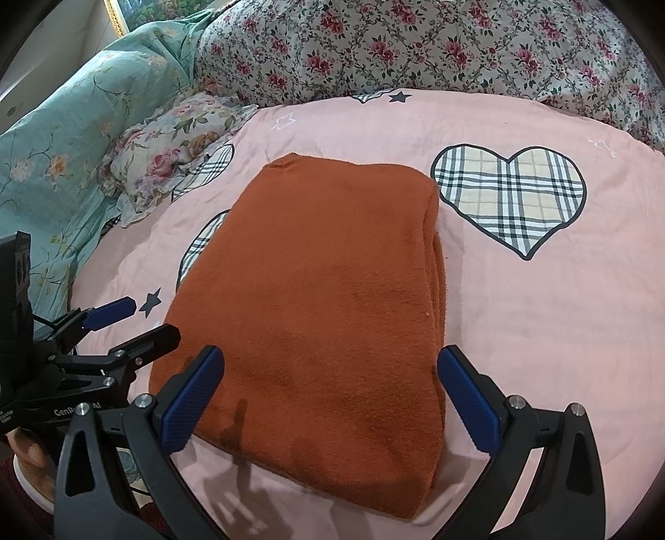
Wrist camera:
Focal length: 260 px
### distance from the small floral pillow near [166, 154] to the bed near [520, 332] (millimeters)? Tell me briefly.
~735mm

### Tell me if the bed near [520, 332] is beyond 80mm from the camera.
yes

### How far from the camera would you say the folded rust-orange garment near [324, 291] is (millimeters)? Tell me briefly.
Estimated at 175mm.

### Need depth of the small floral pillow near [166, 154] from the camera. (in millimeters) Tell me briefly.
498mm or so.

### So how far away from us is the spot at pixel [279, 335] in this picture (millimeters)? Answer in a sentence.
It's about 167mm away.

### From where this photo was taken, how far away is the spot at pixel [256, 68] (millimeters)? Tell me briefly.
471mm from the camera.

### Report the point-to-point distance between the spot at pixel [321, 64] and the folded rust-orange garment near [324, 291]. (in millimeters) Tell me briefly.
Estimated: 517mm.

